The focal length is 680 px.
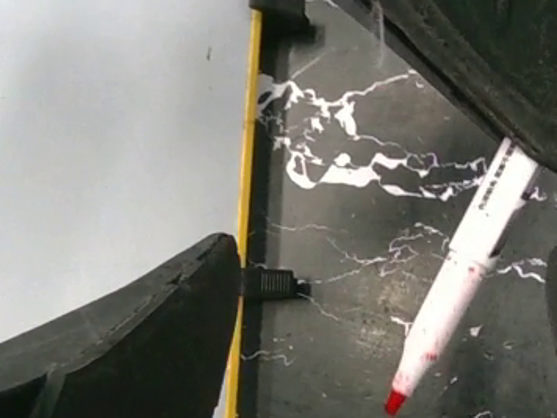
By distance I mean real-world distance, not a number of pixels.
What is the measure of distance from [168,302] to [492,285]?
25.2cm

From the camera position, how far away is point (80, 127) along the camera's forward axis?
1.009 ft

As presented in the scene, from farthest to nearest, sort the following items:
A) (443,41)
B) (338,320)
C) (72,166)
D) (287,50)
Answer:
(287,50)
(338,320)
(72,166)
(443,41)

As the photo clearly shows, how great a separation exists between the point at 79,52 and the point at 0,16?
0.03 metres

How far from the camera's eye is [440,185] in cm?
34.4

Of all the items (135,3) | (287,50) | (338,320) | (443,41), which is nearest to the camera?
(443,41)

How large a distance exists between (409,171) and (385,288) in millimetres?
62

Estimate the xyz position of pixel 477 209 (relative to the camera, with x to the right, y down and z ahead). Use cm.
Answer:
(3.9, 0.0, 12.8)

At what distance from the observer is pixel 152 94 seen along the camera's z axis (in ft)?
1.08

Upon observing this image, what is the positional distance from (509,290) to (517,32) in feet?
0.77

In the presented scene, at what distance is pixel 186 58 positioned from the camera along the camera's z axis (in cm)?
34.1

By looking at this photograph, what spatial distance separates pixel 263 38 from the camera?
1.284 ft

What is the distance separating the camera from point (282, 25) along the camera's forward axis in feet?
1.24

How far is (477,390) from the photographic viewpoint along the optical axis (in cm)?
32.1

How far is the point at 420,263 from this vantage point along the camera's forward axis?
1.118 feet

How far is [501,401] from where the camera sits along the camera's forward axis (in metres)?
0.32

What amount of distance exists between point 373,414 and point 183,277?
0.24 metres

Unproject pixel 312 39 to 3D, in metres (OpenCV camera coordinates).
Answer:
(0.020, -0.096, 0.382)

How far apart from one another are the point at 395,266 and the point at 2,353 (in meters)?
0.27

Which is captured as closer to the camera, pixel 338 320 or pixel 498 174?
pixel 498 174

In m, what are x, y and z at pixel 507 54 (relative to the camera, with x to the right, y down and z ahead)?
(0.041, -0.027, 0.114)

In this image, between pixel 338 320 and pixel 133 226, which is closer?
pixel 133 226

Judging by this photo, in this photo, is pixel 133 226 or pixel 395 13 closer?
pixel 395 13
